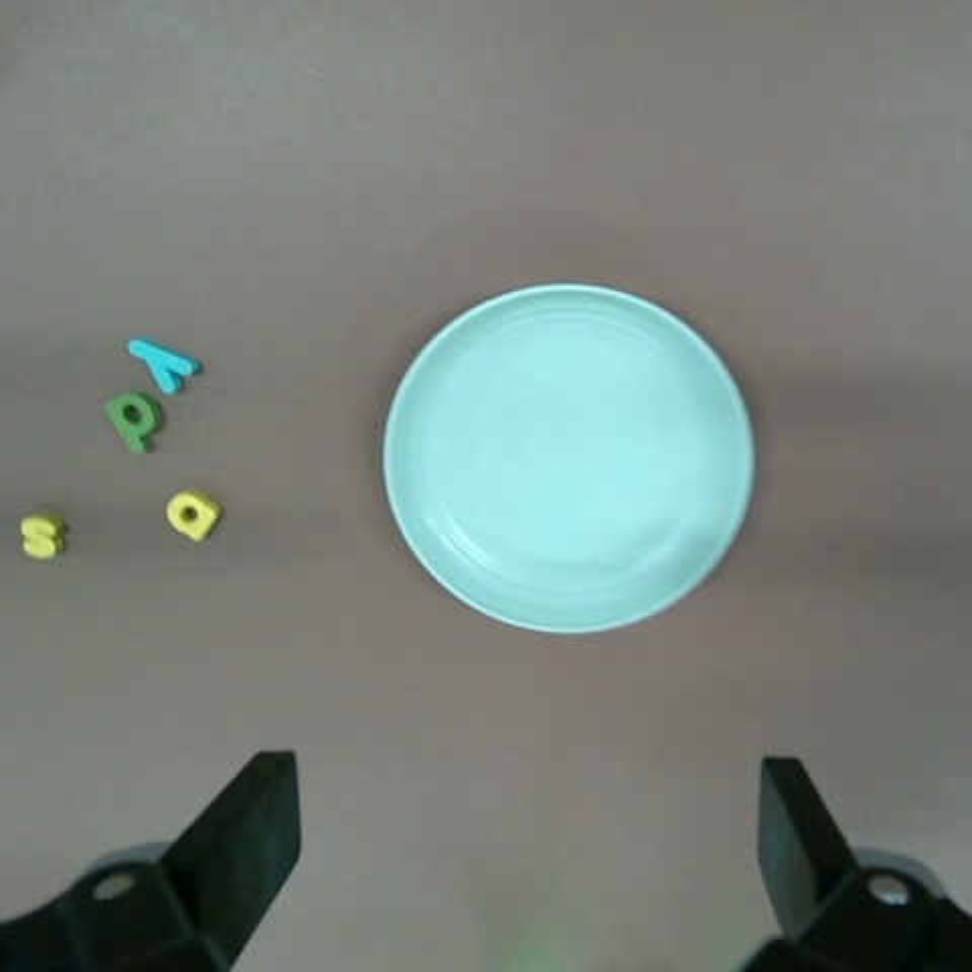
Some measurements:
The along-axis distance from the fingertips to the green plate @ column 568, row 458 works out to 291 mm.
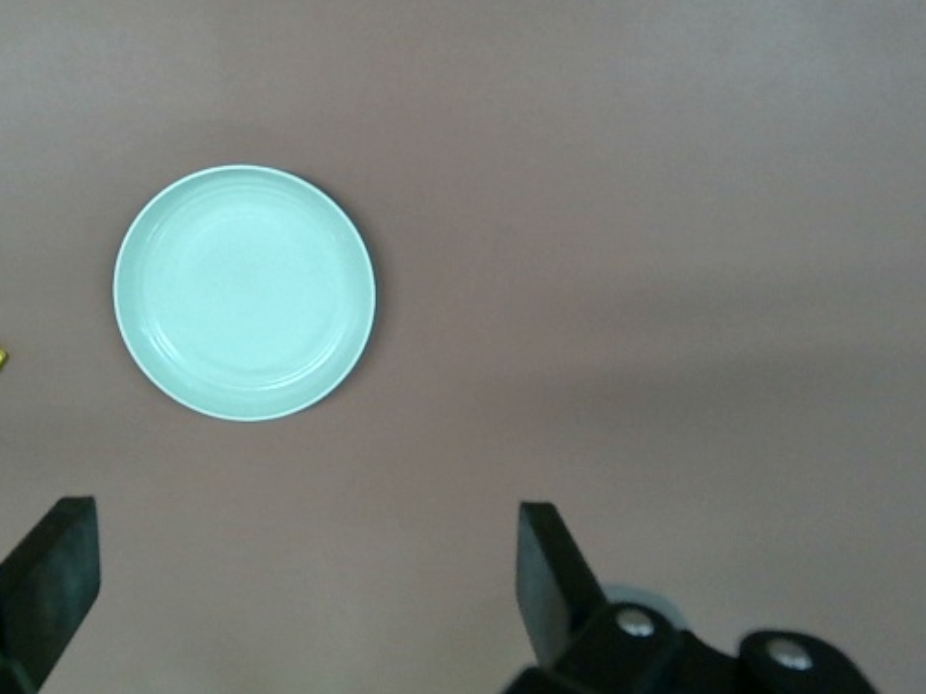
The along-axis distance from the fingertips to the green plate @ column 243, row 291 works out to 401 mm.
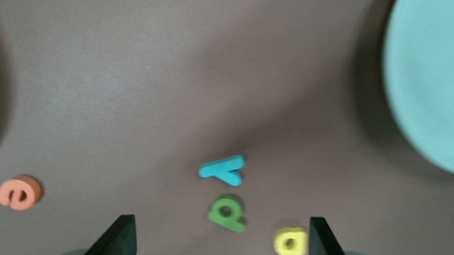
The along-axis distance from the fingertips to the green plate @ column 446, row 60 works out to 75 mm.
